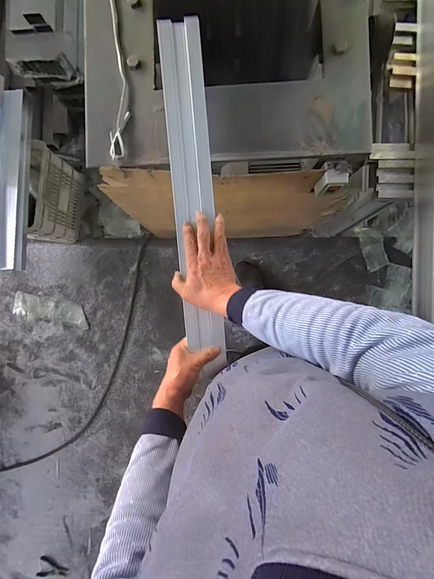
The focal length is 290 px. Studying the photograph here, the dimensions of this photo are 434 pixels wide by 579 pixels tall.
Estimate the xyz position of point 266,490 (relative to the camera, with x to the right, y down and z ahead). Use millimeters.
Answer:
(37, 148, 215)

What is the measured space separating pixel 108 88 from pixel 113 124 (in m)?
0.082

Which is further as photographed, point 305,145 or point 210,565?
point 305,145

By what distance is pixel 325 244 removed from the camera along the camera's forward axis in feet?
4.798

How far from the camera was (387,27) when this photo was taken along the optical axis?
658 mm

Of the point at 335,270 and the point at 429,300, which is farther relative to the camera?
the point at 335,270

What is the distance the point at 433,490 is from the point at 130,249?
1.449 metres

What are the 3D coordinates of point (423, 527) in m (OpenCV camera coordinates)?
(0.097, 0.112, 0.137)

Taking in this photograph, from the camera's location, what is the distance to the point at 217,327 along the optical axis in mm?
586

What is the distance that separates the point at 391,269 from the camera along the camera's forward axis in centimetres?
146.8

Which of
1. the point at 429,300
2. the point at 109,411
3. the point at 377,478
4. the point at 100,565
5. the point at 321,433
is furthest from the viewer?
the point at 109,411

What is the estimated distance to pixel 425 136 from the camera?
78.4 cm

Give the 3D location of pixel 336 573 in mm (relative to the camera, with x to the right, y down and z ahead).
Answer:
(59, 141, 145)

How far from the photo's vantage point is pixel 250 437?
29.2 centimetres

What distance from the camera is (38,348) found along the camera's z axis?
1.472 m

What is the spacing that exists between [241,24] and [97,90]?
13.66 inches

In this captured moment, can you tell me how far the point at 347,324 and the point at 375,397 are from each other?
0.124m

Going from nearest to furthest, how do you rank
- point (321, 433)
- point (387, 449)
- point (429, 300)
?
point (387, 449), point (321, 433), point (429, 300)

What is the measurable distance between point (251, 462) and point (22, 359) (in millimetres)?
1584

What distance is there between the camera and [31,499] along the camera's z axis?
4.795 ft

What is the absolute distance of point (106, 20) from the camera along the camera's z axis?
2.116 feet

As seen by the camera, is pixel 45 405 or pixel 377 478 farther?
pixel 45 405

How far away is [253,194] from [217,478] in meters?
0.676
